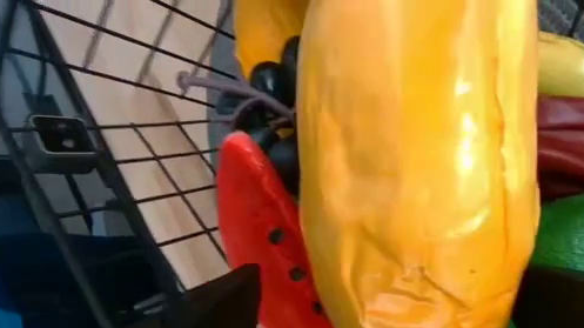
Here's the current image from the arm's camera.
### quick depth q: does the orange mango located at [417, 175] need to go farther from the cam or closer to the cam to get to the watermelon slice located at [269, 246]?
farther

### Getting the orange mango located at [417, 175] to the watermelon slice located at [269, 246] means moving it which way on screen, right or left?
left

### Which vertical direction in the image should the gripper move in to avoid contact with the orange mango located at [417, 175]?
down

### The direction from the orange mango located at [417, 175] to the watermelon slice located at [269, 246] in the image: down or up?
down

